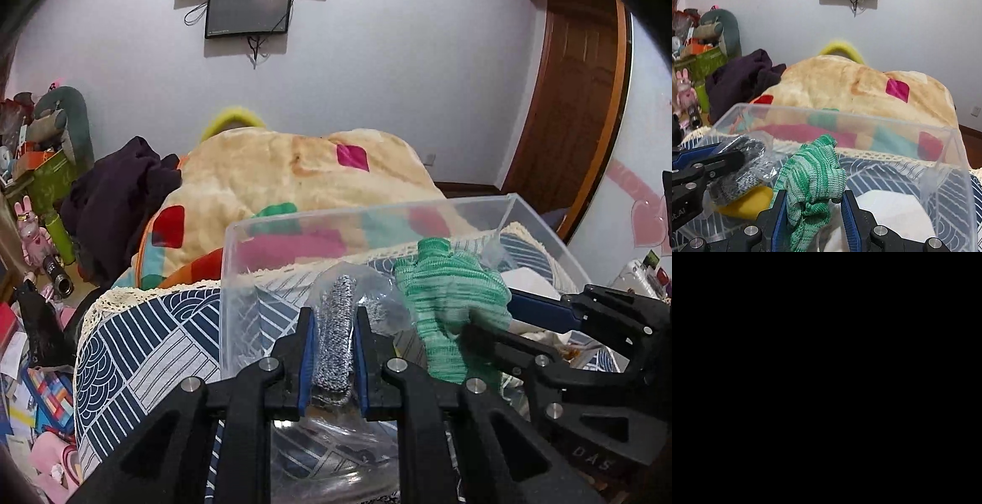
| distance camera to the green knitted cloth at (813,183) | 11 cm |
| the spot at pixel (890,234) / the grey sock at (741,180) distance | 13 cm |
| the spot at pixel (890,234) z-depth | 7 cm |
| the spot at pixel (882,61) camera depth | 132 cm |
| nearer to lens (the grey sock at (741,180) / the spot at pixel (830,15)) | The grey sock at (741,180) |
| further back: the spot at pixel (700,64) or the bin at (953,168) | The spot at pixel (700,64) |
